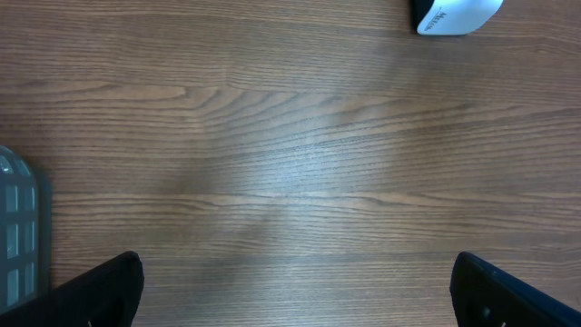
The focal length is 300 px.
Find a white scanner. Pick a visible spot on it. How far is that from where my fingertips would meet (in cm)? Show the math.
Where the fingertips would meet: at (289, 268), depth ≈ 9.5 cm
White scanner: at (447, 17), depth ≈ 35.5 cm
Forward = object depth - fingertip depth = 35.5 - 9.5 = 26.0 cm
Right of the fingertips ≈ 18.9 cm
Down from the fingertips ≈ -21.2 cm
Straight-line distance = sqrt(forward^2 + right^2 + down^2) = sqrt(26.0^2 + 18.9^2 + (-21.2)^2) = 38.5 cm
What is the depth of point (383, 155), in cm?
36.5
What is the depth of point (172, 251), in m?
0.319
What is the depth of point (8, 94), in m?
0.309
